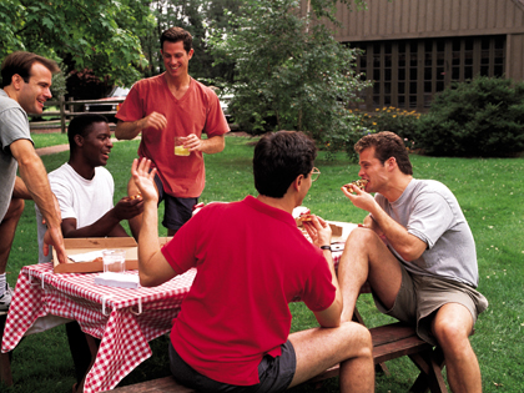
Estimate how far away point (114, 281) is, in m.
2.553
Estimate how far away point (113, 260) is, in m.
2.711
